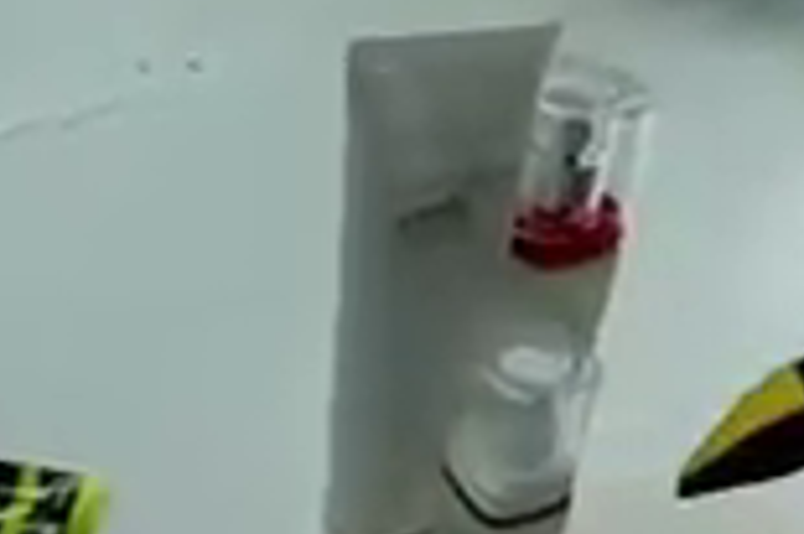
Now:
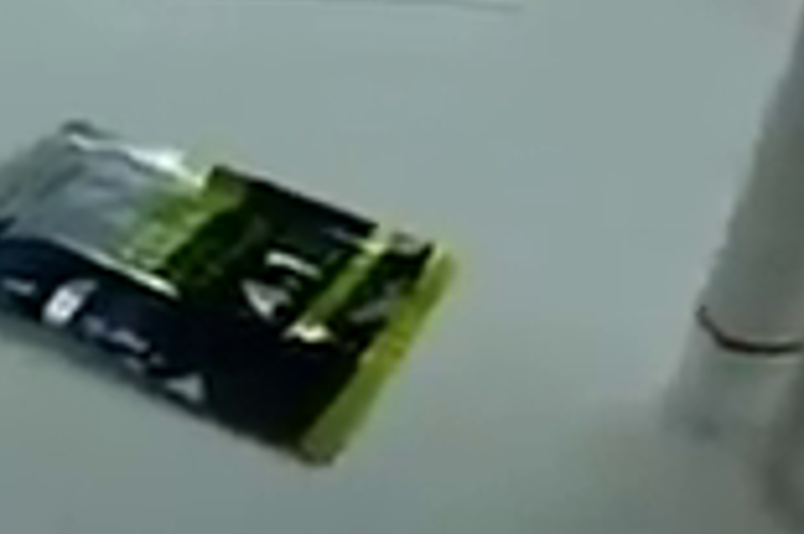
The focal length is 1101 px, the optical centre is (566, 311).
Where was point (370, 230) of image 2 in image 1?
[20, 475]
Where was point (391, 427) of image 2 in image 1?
out of view
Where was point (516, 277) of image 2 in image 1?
[166, 482]
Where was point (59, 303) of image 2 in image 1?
out of view
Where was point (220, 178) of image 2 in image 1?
out of view
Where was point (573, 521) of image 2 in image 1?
out of view
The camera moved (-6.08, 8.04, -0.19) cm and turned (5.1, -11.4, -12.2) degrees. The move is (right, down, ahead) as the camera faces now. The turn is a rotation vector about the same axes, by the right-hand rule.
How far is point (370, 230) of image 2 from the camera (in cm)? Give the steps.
Match in image 1: (20, 475)
Lens distortion: too large to triangulate
Depth ≈ 37.3 cm
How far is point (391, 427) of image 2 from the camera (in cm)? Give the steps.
Match in image 1: out of view, so can't triangulate
Depth ≈ 29.5 cm
